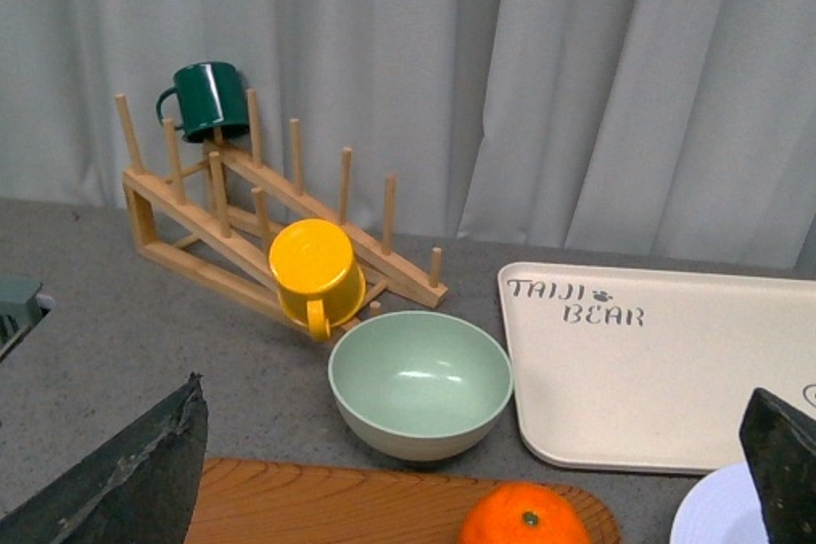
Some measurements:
Before approaching the orange, how far must I move horizontally and vertically to be lined up? About 5.0 cm right and 21.3 cm down.
What distance along the pointing axis separates the jaws from the orange? Something like 14.4 cm.
